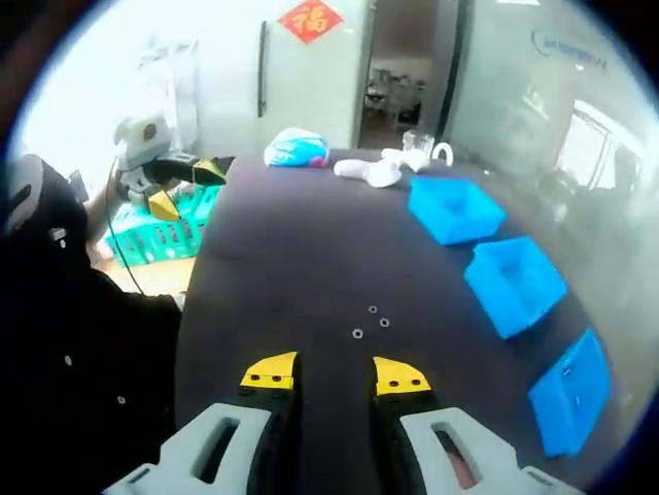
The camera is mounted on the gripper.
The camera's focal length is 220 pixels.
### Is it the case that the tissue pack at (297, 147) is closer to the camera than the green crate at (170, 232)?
yes

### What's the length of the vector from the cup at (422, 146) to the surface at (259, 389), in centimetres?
63.7cm

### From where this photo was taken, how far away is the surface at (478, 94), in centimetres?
44.2cm

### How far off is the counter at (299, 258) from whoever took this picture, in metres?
0.264m

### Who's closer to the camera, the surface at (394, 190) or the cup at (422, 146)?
the surface at (394, 190)

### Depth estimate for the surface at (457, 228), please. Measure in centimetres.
29.0cm

